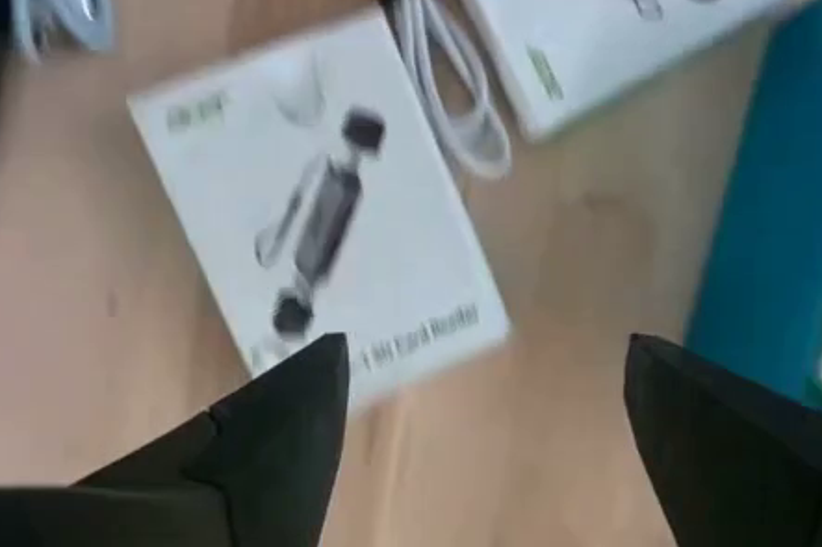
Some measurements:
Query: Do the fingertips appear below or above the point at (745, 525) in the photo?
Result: In the photo, the fingertips are above the point at (745, 525).
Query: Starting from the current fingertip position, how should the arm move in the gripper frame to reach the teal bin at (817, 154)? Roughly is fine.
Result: The teal bin at (817, 154) is 110 mm to the right, 21 mm up and 99 mm forward.
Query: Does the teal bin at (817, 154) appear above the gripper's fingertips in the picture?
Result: Yes.
